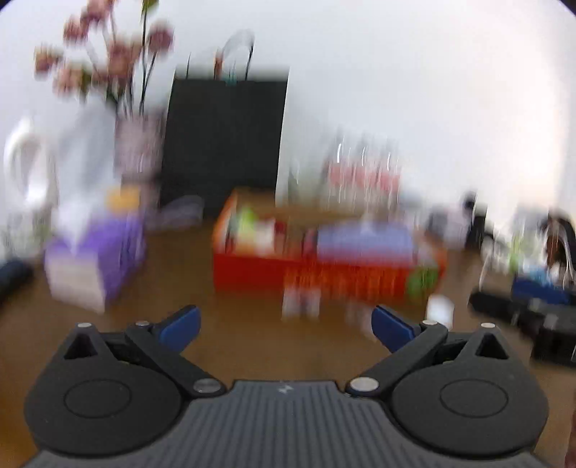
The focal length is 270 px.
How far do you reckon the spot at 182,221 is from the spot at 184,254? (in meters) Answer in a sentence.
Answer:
The spot at 184,254 lies at a distance from the spot at 182,221 of about 0.139m.
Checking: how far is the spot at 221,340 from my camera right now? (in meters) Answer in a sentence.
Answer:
The z-distance from the camera to the spot at 221,340 is 0.252m.
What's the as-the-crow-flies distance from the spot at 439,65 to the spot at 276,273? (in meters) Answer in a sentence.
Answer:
The distance separating the spot at 439,65 and the spot at 276,273 is roughly 0.728m.
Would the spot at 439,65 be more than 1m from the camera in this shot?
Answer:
No
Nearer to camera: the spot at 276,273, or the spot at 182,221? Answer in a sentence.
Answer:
The spot at 276,273 and the spot at 182,221 differ in depth, and the closer of them is the spot at 276,273.
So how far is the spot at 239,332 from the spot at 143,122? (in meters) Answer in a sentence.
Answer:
The spot at 239,332 and the spot at 143,122 are 0.486m apart.
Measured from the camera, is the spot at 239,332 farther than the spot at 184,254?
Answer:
No
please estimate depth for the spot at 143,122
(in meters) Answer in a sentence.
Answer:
From the viewpoint of this photo, the spot at 143,122 is 0.481m away.
